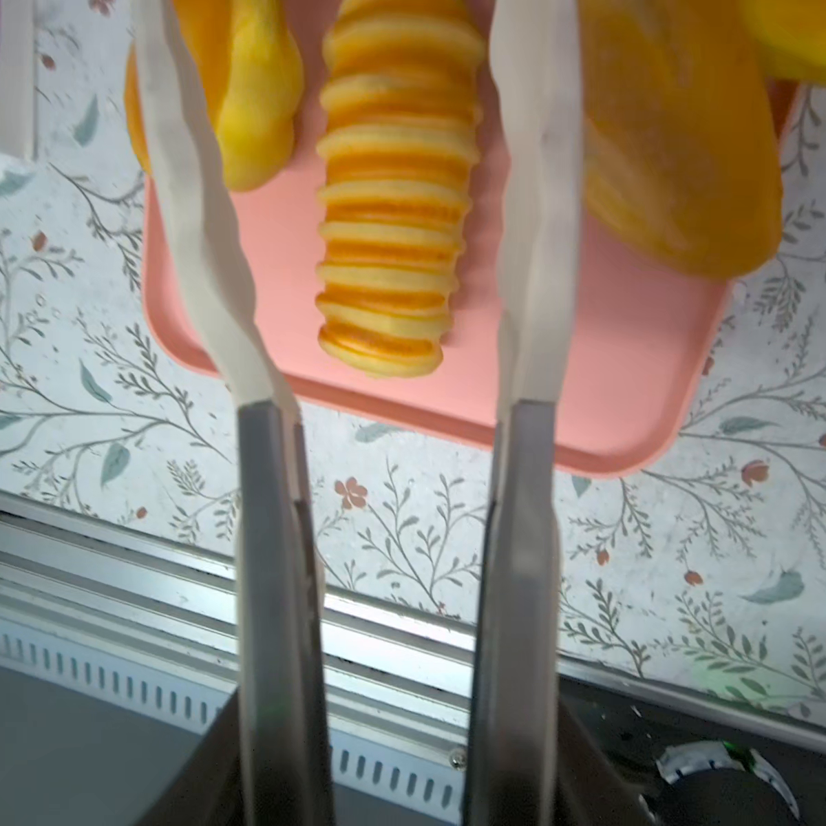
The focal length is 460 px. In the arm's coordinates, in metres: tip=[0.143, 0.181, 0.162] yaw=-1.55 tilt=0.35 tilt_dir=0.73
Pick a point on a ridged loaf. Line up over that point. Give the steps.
Ridged loaf: at (392, 215)
Going straight down, the gripper lands at: (458, 445)
Error right in the image ≈ -0.023 m
Error up in the image ≈ 0.098 m
Image right, in the arm's axes = (cos(yaw), sin(yaw)) = (cos(-1.55), sin(-1.55)) = (0.021, -1.000)
Image up, in the arm's axes = (-sin(yaw), cos(yaw)) = (1.000, 0.021)
Move = error right × image right + error up × image up = -0.023 × (0.021, -1.000) + 0.098 × (1.000, 0.021) = (0.098, 0.025) m
New position = tip + move = (0.143, 0.181) + (0.098, 0.025) = (0.241, 0.206) m
Length of the move = √(0.098² + 0.025²) = 0.101 m
Already lined up (within 0.02 m)? 0.101 ≥ 0.02, so no
